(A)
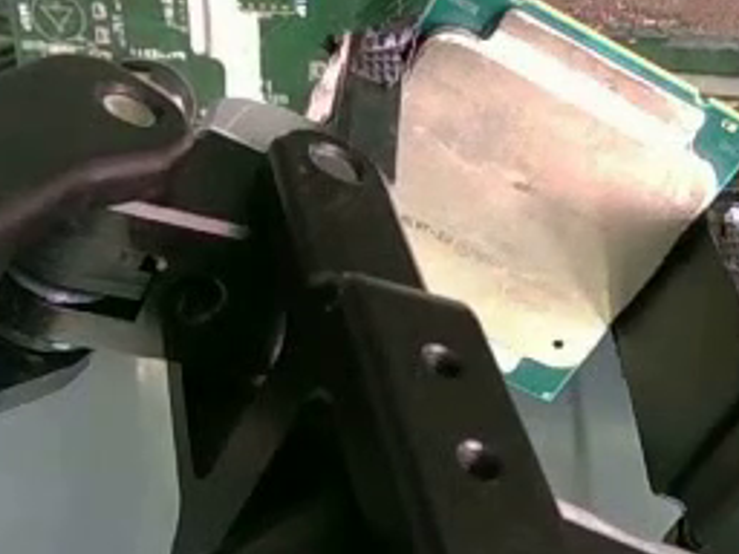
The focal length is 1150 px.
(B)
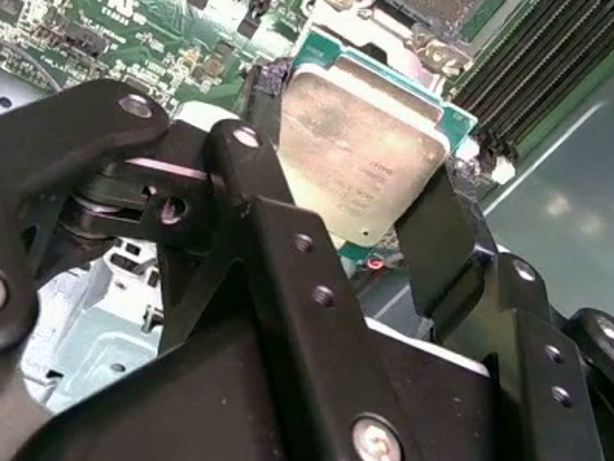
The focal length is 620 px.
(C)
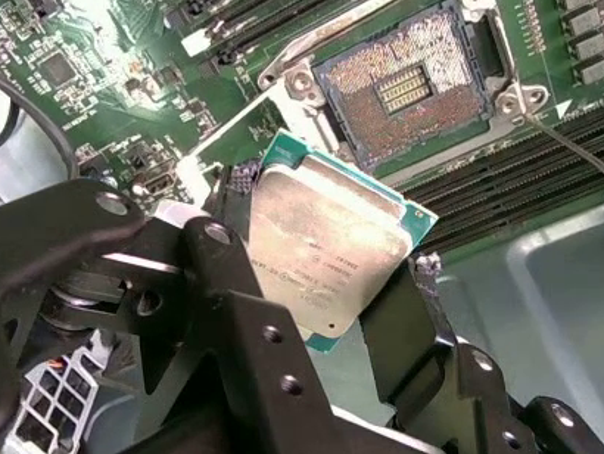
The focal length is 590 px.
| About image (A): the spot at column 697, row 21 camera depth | 10 inches. |
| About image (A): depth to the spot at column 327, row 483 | 3 inches. |
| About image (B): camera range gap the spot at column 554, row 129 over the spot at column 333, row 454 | 8 inches. |
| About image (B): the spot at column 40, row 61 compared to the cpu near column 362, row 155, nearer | The cpu near column 362, row 155. |
